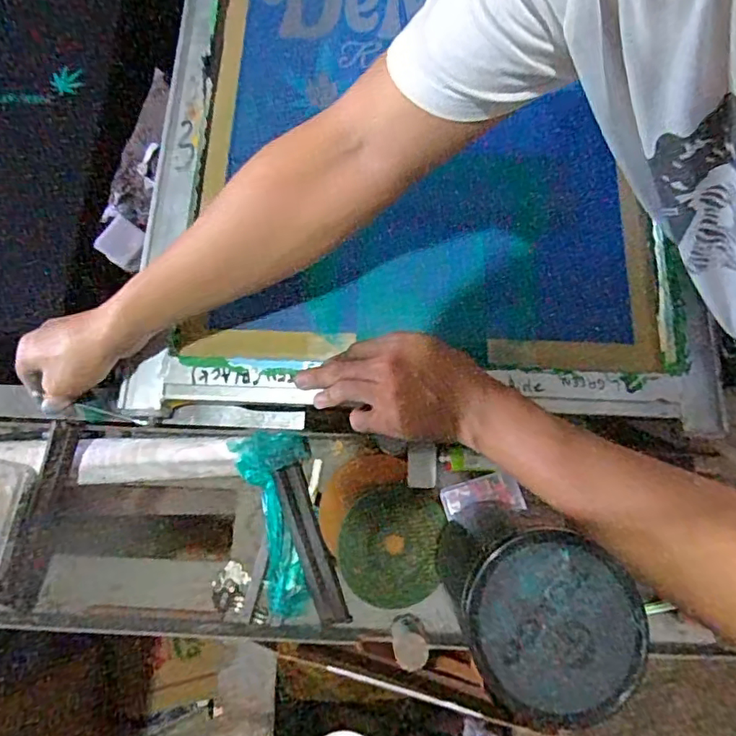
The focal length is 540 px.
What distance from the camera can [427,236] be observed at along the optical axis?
0.544 meters

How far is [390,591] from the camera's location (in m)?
0.476

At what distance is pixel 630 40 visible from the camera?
0.790 ft

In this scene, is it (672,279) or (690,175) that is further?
(672,279)

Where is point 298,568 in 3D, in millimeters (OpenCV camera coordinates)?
(-59, 167, 478)

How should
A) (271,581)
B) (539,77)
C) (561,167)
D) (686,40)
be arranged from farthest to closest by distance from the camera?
(561,167) → (271,581) → (539,77) → (686,40)

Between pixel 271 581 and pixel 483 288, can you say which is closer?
pixel 271 581

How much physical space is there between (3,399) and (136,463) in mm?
171

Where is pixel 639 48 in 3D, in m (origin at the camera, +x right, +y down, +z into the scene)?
(0.128, -0.151, 0.241)

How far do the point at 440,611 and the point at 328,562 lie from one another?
103 millimetres

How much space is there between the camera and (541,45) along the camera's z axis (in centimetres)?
26.7

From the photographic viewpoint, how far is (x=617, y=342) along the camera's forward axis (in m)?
0.517

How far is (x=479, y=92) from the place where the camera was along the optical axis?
0.957 ft

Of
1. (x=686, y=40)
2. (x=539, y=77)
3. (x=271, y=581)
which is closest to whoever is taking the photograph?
(x=686, y=40)

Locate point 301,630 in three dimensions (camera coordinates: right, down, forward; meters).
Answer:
(-0.056, 0.219, 0.482)

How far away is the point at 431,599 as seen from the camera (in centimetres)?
47.8

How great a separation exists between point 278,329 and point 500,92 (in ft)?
1.011

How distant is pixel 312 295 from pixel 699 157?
0.345m

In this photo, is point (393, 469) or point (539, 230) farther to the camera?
point (539, 230)

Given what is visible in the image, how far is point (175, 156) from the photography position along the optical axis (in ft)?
1.749

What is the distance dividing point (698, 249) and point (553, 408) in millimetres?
177

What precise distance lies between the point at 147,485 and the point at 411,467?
0.785ft

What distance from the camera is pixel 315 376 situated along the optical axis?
477 mm
